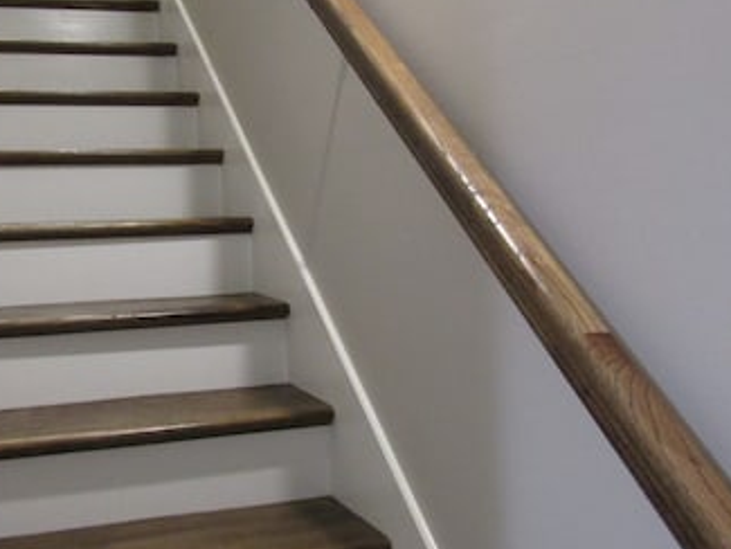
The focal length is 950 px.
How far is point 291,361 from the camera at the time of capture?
1.92 metres

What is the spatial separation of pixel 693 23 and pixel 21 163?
1645 millimetres

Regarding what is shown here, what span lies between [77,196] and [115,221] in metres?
0.15

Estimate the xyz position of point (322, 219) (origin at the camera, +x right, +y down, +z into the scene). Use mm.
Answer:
(-81, -104, 1781)

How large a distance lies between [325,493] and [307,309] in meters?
0.34

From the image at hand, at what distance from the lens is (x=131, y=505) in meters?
1.65

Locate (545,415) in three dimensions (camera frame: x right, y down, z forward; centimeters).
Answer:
(21, 16, 116)

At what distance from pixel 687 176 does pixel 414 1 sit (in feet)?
1.93

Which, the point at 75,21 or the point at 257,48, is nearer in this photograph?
the point at 257,48

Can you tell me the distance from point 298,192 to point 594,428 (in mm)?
958

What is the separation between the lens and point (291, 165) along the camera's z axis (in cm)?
192

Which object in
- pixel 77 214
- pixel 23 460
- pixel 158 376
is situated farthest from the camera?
pixel 77 214

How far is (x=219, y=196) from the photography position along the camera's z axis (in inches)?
91.1

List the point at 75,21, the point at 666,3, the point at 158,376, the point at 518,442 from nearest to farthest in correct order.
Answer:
the point at 666,3 → the point at 518,442 → the point at 158,376 → the point at 75,21

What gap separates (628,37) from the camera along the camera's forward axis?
97 cm

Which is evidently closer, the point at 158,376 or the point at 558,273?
the point at 558,273

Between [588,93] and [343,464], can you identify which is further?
[343,464]

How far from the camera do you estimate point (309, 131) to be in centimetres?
182

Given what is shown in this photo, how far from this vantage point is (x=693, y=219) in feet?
3.01

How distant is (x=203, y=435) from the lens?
1662 mm

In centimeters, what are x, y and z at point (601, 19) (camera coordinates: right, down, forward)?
(25, -27, 101)

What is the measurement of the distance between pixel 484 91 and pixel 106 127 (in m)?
1.50

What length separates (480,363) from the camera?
4.23ft
